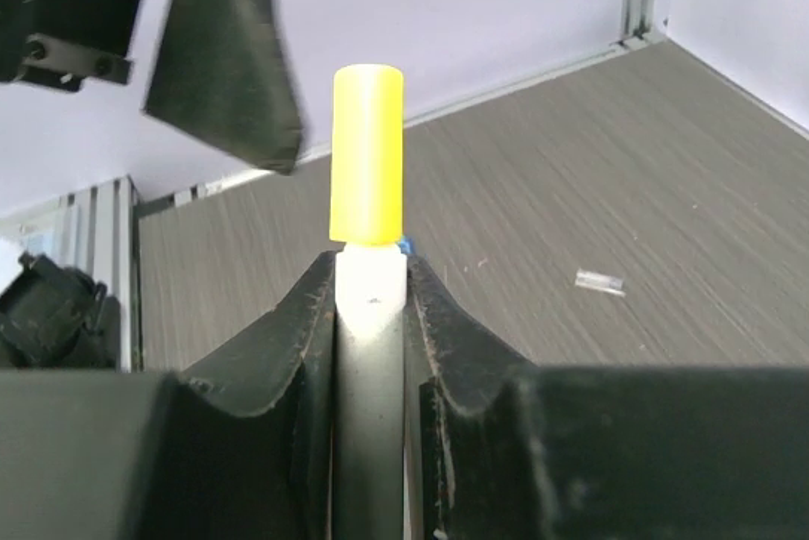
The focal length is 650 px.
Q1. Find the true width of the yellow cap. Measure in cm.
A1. 1.2

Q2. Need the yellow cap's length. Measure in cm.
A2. 3.1

